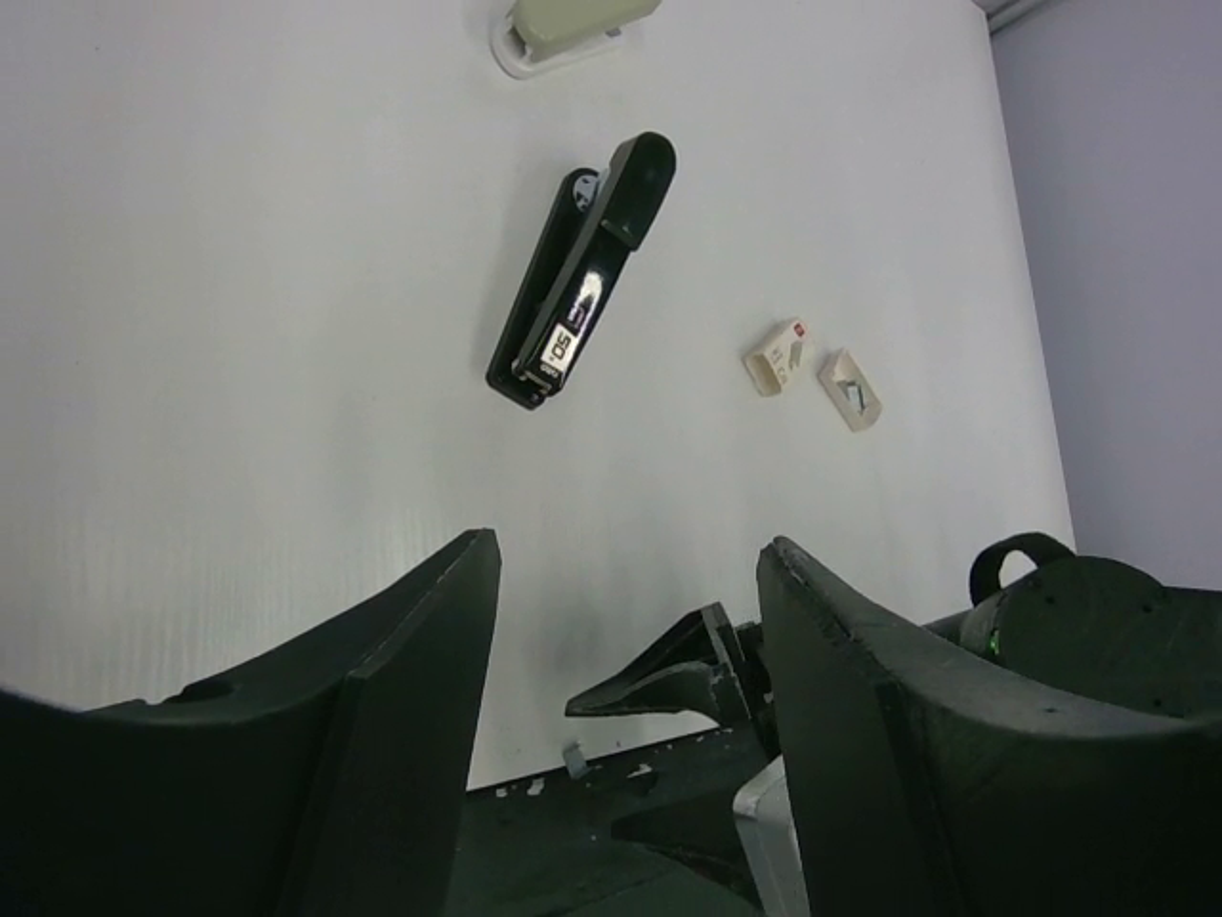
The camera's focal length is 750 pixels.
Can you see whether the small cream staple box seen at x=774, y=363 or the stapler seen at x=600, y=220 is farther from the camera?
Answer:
small cream staple box
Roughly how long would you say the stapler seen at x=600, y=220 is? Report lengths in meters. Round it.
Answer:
0.15
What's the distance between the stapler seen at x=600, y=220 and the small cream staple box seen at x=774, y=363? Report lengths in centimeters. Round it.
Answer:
17
